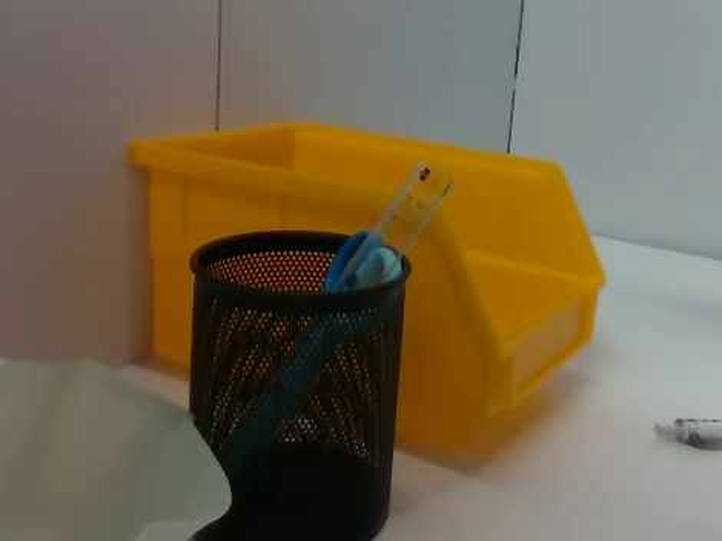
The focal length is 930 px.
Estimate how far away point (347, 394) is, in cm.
33.7
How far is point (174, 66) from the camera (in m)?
0.50
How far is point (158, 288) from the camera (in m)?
0.50
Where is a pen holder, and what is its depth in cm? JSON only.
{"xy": [300, 380], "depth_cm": 32.8}
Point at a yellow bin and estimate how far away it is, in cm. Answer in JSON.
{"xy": [492, 265], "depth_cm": 53.5}
